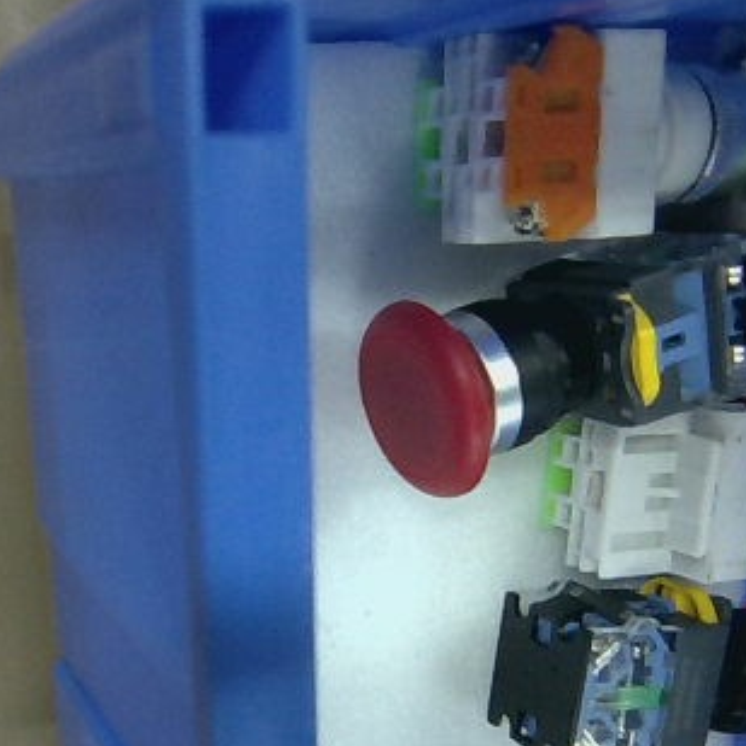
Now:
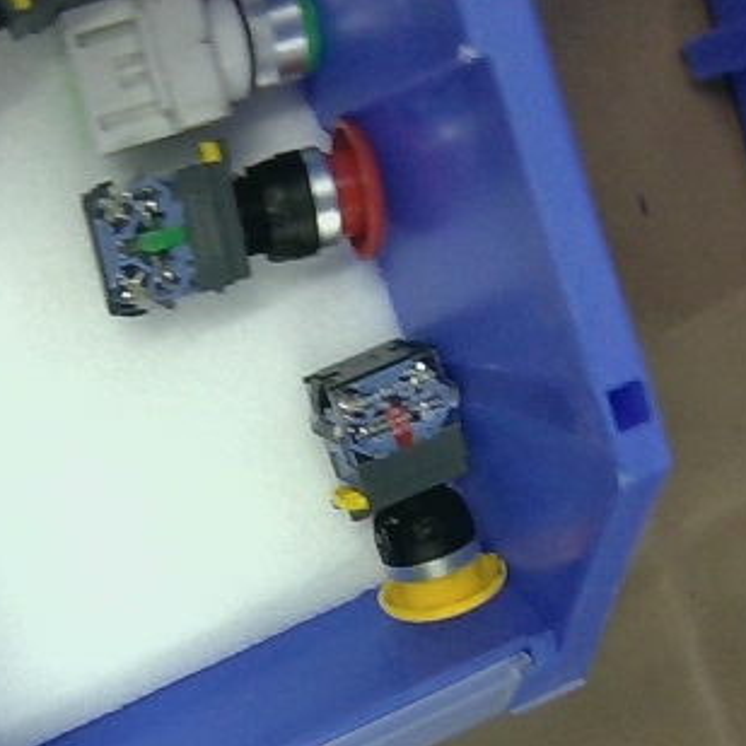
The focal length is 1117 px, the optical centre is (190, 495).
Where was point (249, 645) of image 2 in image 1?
out of view
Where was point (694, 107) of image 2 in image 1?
out of view
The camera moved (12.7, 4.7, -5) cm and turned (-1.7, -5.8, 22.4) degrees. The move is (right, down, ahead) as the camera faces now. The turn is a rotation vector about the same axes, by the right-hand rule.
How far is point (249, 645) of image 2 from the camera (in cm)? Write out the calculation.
Same point in image 1: out of view, so can't triangulate
Estimated depth ≈ 35.8 cm
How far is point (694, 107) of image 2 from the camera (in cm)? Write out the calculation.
Same point in image 1: out of view, so can't triangulate
Estimated depth ≈ 36.5 cm
